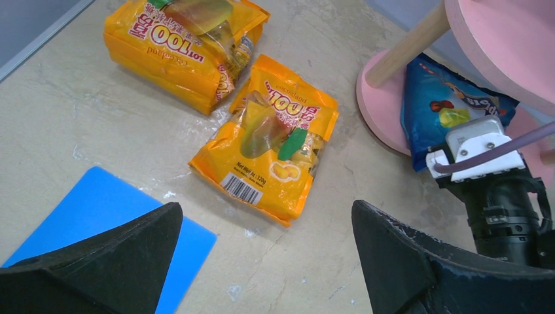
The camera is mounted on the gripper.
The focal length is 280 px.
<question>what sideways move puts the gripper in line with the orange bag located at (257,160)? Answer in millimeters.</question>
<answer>Left: 18 millimeters</answer>
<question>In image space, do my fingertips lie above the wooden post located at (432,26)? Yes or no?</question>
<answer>No</answer>
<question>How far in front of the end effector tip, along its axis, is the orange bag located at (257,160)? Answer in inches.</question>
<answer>4.7 inches</answer>
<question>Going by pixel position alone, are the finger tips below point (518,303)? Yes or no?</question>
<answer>No</answer>
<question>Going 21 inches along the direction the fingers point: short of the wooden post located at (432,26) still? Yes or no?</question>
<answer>No</answer>
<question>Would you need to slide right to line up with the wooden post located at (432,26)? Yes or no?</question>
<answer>Yes</answer>
